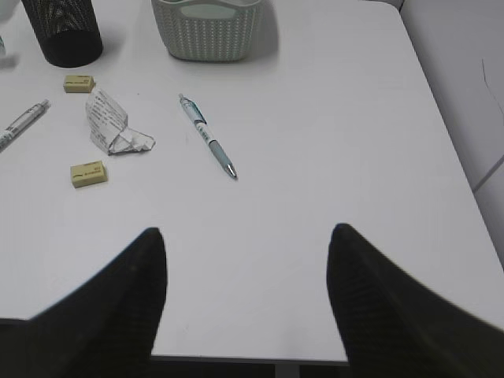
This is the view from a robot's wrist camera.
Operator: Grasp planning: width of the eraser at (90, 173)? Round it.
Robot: 2 centimetres
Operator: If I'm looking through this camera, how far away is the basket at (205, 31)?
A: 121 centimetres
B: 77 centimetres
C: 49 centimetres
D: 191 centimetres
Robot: C: 49 centimetres
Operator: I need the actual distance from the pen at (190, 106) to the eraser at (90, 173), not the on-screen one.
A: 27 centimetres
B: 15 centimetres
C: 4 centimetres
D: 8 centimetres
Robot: B: 15 centimetres
